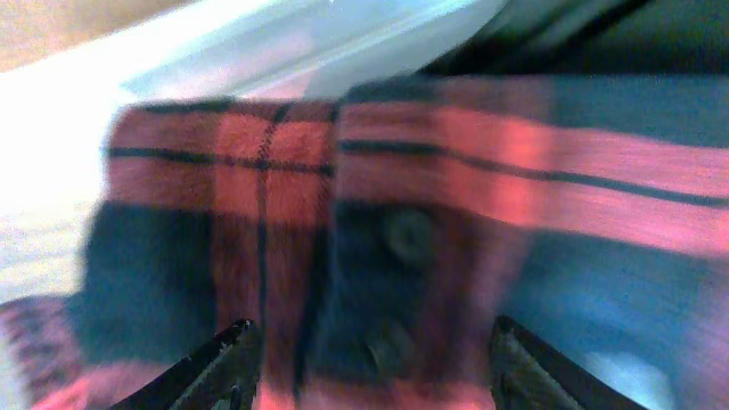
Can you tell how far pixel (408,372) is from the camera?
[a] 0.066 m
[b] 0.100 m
b
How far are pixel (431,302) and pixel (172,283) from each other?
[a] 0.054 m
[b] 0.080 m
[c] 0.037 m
b
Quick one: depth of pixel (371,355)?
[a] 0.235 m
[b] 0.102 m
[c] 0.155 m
b
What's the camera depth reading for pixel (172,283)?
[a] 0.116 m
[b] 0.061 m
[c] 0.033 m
a
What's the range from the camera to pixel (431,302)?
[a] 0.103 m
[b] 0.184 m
a
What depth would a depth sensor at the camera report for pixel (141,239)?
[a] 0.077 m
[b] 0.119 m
b
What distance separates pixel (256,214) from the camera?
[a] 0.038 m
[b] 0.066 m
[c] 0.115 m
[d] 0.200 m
c
